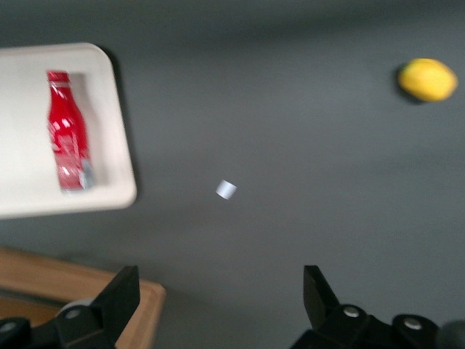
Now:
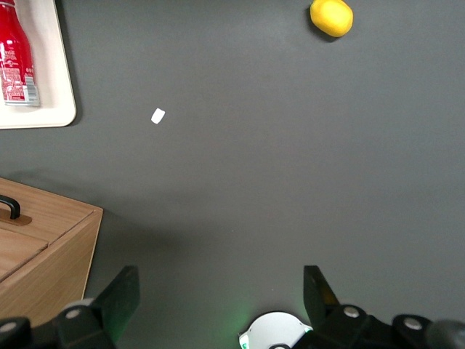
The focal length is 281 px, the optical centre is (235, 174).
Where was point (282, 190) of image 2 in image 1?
[357, 258]
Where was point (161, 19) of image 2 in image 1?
[231, 86]
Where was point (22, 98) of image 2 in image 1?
[78, 183]
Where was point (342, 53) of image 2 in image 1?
[430, 115]
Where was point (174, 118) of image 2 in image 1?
[242, 190]
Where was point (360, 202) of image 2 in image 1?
[439, 266]
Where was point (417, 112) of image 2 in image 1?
out of view
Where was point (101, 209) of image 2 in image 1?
[161, 287]
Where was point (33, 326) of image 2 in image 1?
on the gripper
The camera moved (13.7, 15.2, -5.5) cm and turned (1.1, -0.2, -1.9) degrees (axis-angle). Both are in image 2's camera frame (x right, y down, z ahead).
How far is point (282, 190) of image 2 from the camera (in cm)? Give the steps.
Same point in image 1: (357, 258)
Lens distortion: small
Corrected for the turn = (357, 258) rotated by (-1.1, 0.2, 1.9) degrees = (356, 268)
Shift in y = 268 - 190 = 78 px
Pixels from centre = 268 - 174 = 94 px
Depth = (focal length * move down - pixels from centre * move ahead) / shift = (281 * 15.2 - 94 * (-5.5)) / 78 = (4271.2 - (-517)) / 78 = 4788.2 / 78 = 61.4 cm
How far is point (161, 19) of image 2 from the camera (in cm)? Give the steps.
Same point in image 1: (231, 86)
Lens distortion: small
Corrected for the turn = (231, 86) rotated by (-1.1, 0.2, 1.9) degrees = (235, 92)
Shift in x = 235 - 161 = 74 px
Pixels from centre = 235 - 235 = 0 px
Depth = (focal length * move right - pixels from centre * move ahead) / shift = (281 * 13.7 - 0 * (-5.5)) / 74 = (3849.7 - 0) / 74 = 3849.7 / 74 = 52.0 cm
